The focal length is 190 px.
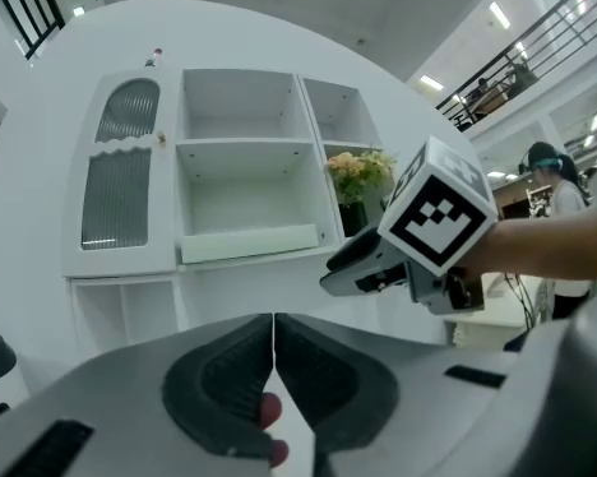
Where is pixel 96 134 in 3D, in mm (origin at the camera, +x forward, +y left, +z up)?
(300, 539, 270)

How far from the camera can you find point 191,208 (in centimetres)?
58.8

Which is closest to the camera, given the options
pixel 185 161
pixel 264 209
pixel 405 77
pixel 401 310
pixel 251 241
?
pixel 251 241

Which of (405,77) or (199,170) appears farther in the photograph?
(405,77)

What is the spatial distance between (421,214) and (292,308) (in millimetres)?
637

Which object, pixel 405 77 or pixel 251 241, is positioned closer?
pixel 251 241

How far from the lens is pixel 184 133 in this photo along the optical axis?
0.483m

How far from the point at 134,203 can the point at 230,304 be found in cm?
43.8

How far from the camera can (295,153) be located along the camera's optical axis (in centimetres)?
56.7

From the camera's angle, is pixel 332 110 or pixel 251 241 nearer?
pixel 251 241

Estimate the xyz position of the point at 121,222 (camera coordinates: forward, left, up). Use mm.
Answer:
(321, 390, 26)

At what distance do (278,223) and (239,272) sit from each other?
0.740 feet

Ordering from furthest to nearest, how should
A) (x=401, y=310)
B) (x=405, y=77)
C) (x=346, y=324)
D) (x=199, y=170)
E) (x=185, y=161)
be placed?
(x=405, y=77), (x=401, y=310), (x=346, y=324), (x=199, y=170), (x=185, y=161)

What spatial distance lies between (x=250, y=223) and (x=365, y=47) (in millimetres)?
4895

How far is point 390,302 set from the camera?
2.689 feet

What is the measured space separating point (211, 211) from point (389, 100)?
141.1 cm

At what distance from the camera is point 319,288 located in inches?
29.13

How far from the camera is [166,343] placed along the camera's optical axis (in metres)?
0.062

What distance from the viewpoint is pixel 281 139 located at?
49.3 cm

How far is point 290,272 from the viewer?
70.8 centimetres

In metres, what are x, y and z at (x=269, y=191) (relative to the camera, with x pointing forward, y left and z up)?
(0.706, 0.107, 0.177)

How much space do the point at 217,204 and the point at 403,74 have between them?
208.48 inches

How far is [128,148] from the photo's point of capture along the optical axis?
330 mm
